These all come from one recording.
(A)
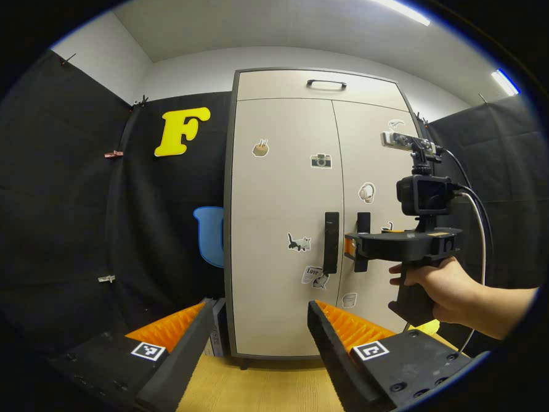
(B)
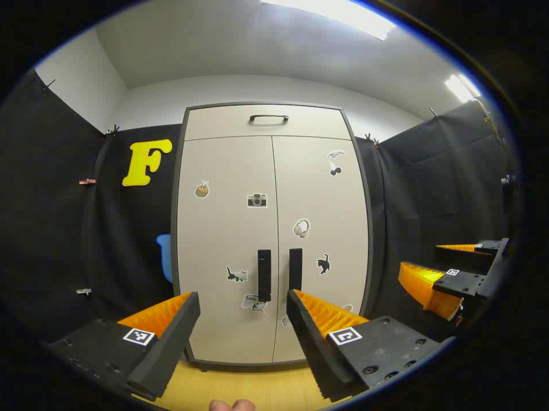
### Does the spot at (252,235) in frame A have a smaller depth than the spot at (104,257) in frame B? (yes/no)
Yes.

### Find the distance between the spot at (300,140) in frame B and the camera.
20.2 in.

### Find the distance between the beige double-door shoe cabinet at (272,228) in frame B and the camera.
17.5 in.

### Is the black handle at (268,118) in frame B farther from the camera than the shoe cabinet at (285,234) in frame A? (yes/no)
Yes.

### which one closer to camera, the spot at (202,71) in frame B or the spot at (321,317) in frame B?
The spot at (321,317) in frame B.

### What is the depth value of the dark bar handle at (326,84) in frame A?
18.5 in.

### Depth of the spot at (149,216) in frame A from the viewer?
32.4 in.

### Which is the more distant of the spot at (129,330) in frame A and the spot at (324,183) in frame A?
The spot at (129,330) in frame A.

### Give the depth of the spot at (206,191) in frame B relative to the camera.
17.5 in.

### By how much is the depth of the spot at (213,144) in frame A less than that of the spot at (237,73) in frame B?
28.0 in.

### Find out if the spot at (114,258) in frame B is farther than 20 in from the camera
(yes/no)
Yes.

